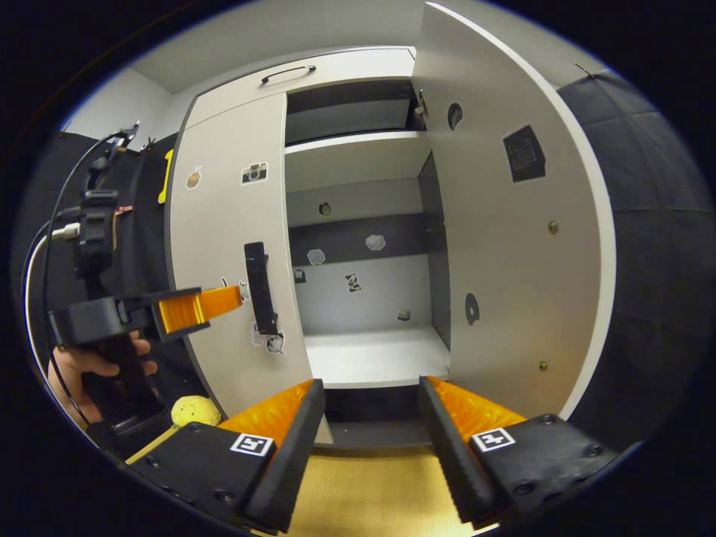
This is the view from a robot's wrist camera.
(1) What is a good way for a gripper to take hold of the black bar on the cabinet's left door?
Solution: Close the jaws around its sides.
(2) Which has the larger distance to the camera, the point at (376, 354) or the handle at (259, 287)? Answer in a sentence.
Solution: The point at (376, 354) is the farther one.
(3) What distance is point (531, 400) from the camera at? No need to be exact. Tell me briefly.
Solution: Around 11 cm.
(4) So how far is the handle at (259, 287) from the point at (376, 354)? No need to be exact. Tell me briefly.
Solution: roughly 29 cm
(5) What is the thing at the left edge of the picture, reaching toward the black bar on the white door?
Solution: It is a hand-held black gripper with orange fingers.
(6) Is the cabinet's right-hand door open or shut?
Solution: The right-hand door is open.
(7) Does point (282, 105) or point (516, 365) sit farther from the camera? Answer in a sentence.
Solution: That would be point (282, 105).
